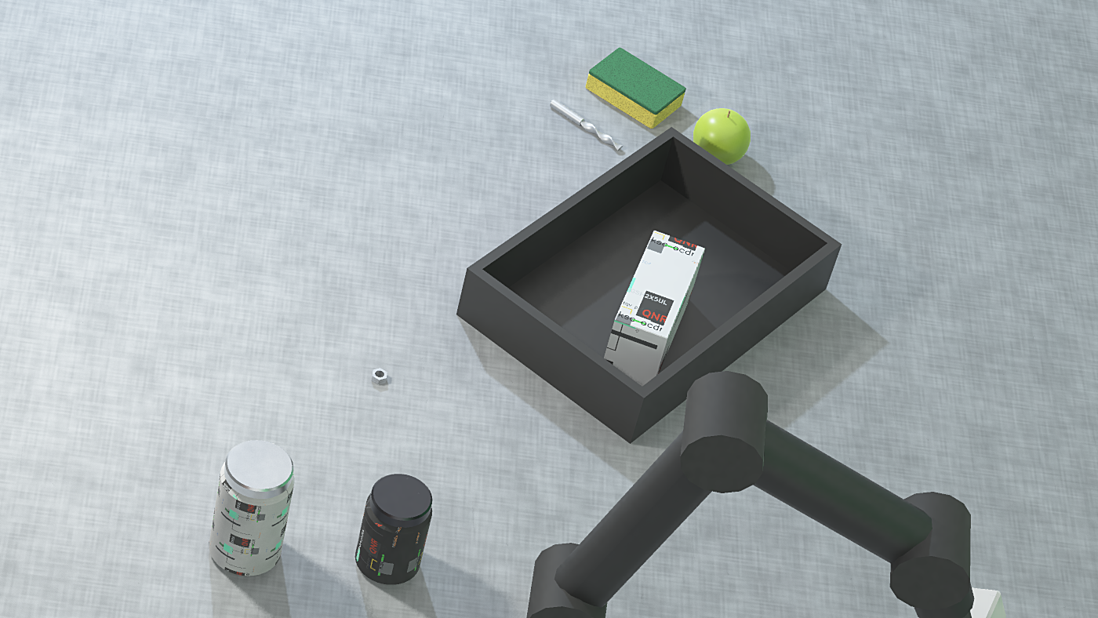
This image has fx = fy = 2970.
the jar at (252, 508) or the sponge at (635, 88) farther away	sponge
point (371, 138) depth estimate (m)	3.6
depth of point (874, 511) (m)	2.8
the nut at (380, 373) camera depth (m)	3.3
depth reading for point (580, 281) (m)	3.5
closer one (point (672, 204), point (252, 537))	point (252, 537)
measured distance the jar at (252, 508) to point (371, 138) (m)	0.7
